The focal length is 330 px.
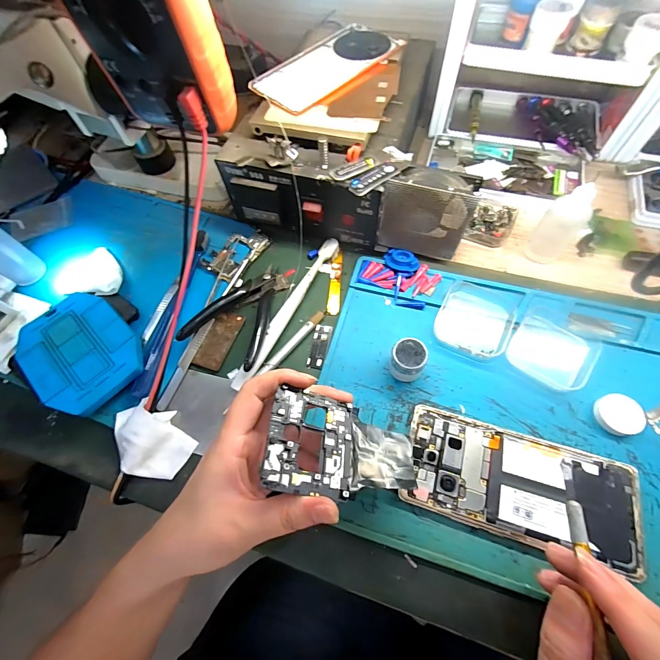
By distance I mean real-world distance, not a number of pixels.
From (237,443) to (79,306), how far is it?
0.24 meters

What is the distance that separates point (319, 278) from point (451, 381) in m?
0.17

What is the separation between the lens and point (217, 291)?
0.34 meters

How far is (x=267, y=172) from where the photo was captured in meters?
0.30

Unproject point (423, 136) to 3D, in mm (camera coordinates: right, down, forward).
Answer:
(124, -255, 430)

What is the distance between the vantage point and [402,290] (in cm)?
32.6

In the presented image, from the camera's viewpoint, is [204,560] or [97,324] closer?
[204,560]

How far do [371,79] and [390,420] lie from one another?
1.053ft

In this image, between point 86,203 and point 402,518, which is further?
point 86,203

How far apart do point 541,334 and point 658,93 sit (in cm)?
27.8

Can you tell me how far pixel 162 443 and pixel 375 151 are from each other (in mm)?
316

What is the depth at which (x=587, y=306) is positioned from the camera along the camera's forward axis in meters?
0.30

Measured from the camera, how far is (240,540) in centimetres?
18.9

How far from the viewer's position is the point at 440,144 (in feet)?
1.38

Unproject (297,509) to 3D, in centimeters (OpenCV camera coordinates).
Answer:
(-1.9, 10.5, 19.1)

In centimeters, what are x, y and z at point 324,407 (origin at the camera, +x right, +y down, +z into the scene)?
(-0.4, 5.5, 23.1)

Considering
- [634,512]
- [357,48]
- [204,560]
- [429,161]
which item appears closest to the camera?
[204,560]

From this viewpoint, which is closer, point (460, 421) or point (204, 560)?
point (204, 560)

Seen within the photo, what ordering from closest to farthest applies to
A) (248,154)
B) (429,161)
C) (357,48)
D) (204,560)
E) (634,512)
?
(204,560) < (634,512) < (248,154) < (357,48) < (429,161)

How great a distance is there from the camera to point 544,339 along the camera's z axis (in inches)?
11.61

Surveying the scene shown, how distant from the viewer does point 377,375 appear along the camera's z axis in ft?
0.96

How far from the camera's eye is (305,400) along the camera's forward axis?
227 mm

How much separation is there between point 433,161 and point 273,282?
0.26 metres
